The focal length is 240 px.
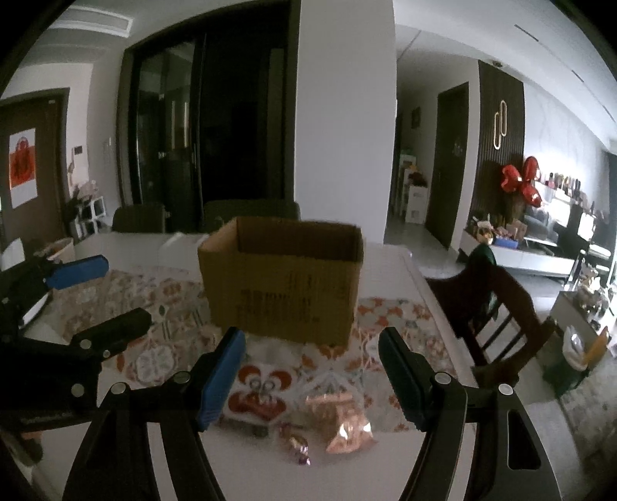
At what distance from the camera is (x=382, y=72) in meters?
1.02

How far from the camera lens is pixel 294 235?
0.43 meters

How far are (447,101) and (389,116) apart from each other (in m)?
2.13

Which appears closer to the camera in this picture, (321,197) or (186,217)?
(321,197)

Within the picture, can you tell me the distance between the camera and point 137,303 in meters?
0.41

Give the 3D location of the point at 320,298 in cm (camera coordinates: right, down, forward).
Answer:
(1.0, 4.3, 31.1)

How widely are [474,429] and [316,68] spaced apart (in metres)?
1.62

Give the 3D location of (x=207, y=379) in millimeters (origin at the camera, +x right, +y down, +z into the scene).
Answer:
(-40, 43, 77)

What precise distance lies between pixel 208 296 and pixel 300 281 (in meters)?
0.16

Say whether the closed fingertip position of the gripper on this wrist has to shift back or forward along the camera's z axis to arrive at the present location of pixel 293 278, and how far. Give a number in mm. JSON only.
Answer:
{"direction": "forward", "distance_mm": 174}

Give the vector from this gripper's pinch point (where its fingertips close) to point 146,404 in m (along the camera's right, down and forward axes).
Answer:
(-0.063, 0.015, -0.068)

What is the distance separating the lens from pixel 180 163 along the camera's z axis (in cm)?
149.8

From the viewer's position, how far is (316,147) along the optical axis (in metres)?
1.28

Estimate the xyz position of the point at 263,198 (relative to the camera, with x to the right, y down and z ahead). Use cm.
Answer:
(-34.4, -47.8, 162.5)

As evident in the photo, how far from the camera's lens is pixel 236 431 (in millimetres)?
211

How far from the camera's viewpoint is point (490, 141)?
164.4 centimetres

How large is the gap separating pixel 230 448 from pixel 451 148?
3.34 meters

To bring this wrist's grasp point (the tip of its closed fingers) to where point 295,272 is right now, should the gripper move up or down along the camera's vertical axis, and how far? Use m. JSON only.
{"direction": "up", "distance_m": 0.028}

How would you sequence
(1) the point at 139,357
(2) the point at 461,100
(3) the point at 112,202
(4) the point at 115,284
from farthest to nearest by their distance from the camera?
(2) the point at 461,100, (3) the point at 112,202, (4) the point at 115,284, (1) the point at 139,357

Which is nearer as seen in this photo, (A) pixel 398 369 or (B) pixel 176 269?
(A) pixel 398 369

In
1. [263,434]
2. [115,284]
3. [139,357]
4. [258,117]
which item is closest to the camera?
[263,434]

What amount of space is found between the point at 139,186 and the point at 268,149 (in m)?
1.20

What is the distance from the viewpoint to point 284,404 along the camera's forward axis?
263 millimetres

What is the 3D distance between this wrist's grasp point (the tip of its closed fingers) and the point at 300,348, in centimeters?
24.1

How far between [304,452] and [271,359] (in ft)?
0.51

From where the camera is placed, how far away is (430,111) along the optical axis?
2738 millimetres

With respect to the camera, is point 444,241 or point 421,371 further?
point 444,241
